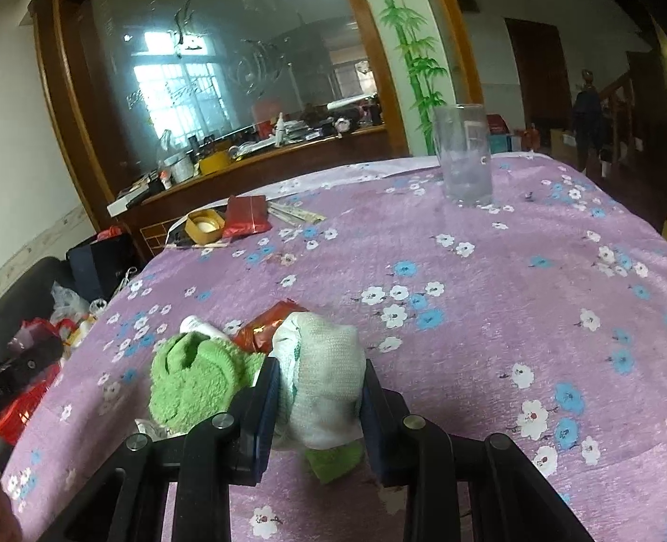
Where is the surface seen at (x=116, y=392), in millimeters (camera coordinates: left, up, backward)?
(232, -128, -226)

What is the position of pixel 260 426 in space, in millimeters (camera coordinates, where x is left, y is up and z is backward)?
(20, -43, -70)

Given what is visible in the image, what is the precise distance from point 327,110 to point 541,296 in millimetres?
827

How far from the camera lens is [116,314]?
1.203 feet

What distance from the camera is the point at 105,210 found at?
46.41 inches

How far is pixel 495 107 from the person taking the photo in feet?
10.178

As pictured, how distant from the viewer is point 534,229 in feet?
0.987

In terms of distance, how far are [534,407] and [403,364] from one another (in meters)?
0.102

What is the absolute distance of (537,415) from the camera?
13.1 centimetres

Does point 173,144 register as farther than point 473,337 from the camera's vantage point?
Yes

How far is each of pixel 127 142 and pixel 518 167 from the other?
5.106 feet

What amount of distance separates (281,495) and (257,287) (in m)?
0.239

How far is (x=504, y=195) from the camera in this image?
1.314 ft

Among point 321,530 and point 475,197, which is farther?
point 475,197

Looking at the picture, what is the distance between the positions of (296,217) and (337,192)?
4.74 inches

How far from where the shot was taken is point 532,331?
18.6cm

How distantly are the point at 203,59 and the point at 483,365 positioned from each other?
119.8 centimetres

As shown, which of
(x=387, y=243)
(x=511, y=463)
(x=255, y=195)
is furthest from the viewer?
(x=255, y=195)

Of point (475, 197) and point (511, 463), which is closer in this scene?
point (511, 463)

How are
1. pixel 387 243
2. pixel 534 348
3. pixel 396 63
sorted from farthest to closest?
pixel 396 63 > pixel 387 243 > pixel 534 348

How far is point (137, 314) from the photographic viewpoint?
0.354m

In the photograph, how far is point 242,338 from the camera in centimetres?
22.6

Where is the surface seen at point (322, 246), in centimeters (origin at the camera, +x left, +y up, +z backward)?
(1.5, 3.1, -37.9)
